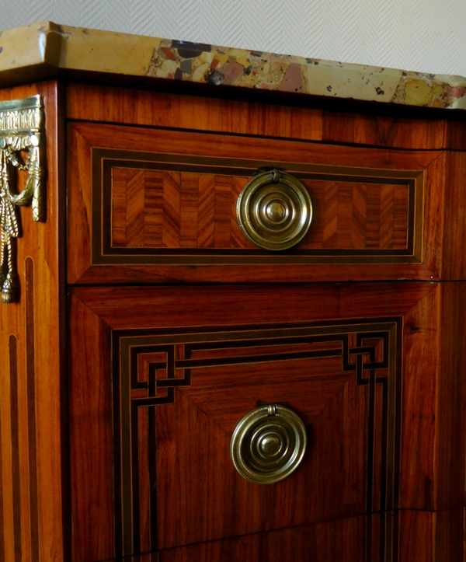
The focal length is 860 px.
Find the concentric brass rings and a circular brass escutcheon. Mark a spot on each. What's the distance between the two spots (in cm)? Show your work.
Concentric brass rings: pixel (274, 210), depth ~ 70.6 cm
Circular brass escutcheon: pixel (268, 444), depth ~ 72.0 cm
Gap in the image plane ~ 19.6 cm
Depth gap = 72.0 - 70.6 = 1.4 cm
Distance = sqrt(gap in the image plane**2 + depth gap**2) = sqrt(19.6**2 + 1.4**2) = 19.6 cm
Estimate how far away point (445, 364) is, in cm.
77.1
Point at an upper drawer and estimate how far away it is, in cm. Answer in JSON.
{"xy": [204, 185], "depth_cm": 69.2}
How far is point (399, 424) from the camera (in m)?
0.775
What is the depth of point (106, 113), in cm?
66.3
